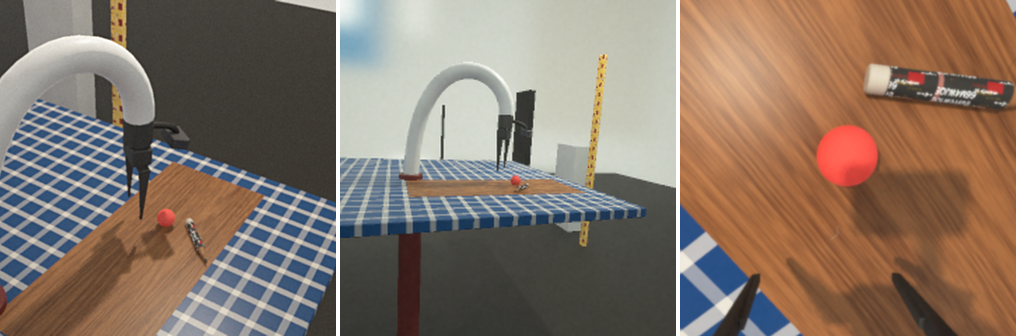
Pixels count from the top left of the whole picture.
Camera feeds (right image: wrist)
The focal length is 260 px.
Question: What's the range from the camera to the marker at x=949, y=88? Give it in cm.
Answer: 18.5

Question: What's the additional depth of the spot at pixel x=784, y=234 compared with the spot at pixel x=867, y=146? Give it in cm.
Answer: 3.6

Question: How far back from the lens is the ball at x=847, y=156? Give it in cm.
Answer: 15.9

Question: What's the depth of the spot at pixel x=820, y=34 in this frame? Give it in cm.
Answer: 18.5

